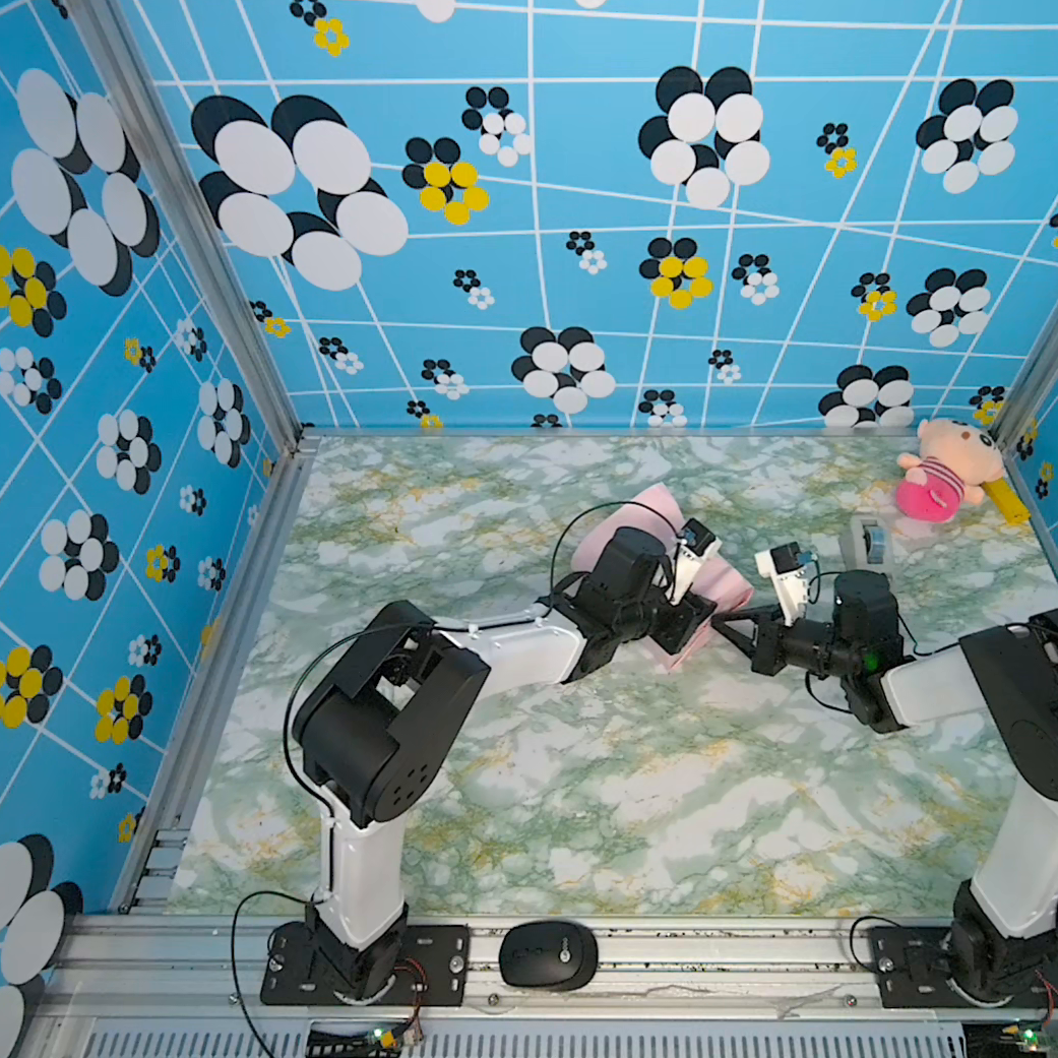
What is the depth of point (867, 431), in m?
1.260
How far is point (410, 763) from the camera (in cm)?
49.9
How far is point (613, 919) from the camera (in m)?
0.789
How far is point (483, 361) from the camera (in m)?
1.166
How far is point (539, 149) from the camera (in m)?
0.923
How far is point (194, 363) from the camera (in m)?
1.004
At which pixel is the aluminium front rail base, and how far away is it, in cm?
(546, 999), 73.8 cm
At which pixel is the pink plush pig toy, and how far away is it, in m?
(953, 463), 1.095 m
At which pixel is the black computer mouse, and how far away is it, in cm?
(557, 954), 73.9 cm
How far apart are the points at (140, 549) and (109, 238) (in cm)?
35.5
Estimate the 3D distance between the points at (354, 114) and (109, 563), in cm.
58.9
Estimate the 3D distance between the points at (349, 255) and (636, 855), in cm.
84.5
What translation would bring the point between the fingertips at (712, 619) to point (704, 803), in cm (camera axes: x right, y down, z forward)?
-2.1, 19.9, -7.9
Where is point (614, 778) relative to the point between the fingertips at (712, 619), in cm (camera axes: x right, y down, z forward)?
-12.5, 17.6, -6.2
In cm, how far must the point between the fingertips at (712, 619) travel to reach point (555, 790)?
27.9
